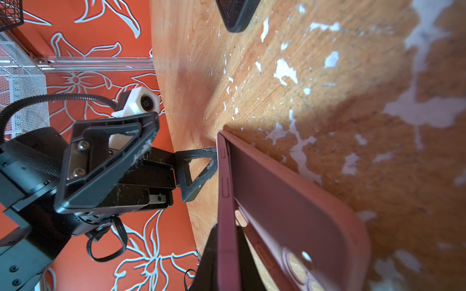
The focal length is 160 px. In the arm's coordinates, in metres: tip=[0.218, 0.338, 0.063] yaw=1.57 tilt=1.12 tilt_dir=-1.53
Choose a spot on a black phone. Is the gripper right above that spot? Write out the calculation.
Black phone: at (237, 10)
Where the gripper would land: (288, 202)
Error right in the image ≈ -0.065 m
Error up in the image ≈ 0.108 m
Image right, in the arm's axes = (cos(yaw), sin(yaw)) = (cos(1.57), sin(1.57)) = (0.001, 1.000)
Image up, in the arm's axes = (-sin(yaw), cos(yaw)) = (-1.000, 0.001)
Move = error right × image right + error up × image up = -0.065 × (0.001, 1.000) + 0.108 × (-1.000, 0.001) = (-0.108, -0.065) m
Target = tip + move = (0.218, 0.338) + (-0.108, -0.065) = (0.110, 0.273) m
Distance to move = √((-0.108)² + (-0.065)²) = 0.126 m
Lined up (within 0.02 m)? 0.126 ≥ 0.02, so no
